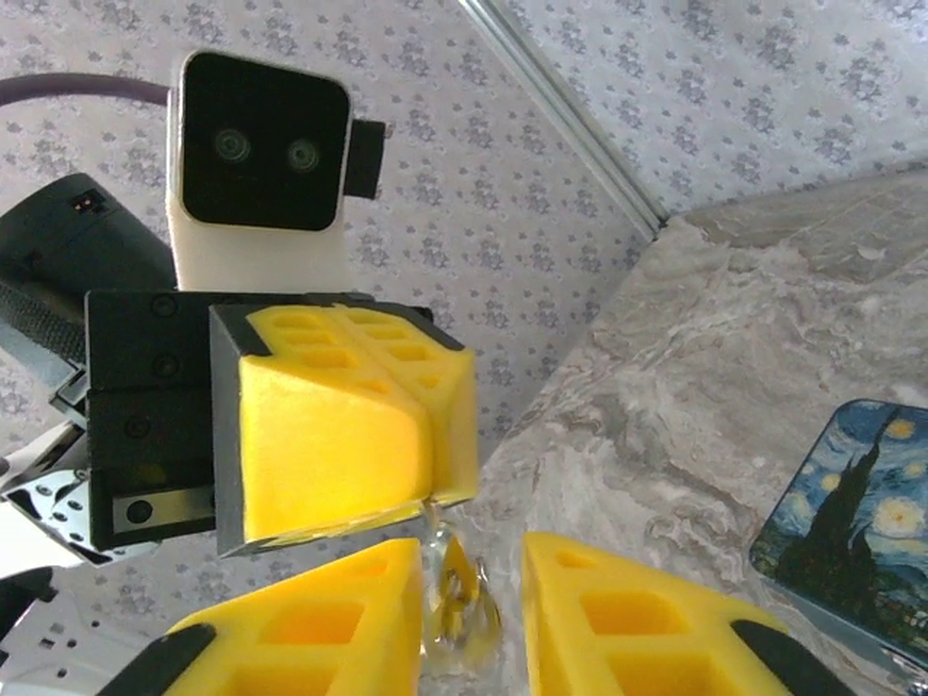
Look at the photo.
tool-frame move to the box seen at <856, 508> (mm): right: 212, down: 137 and forward: 169
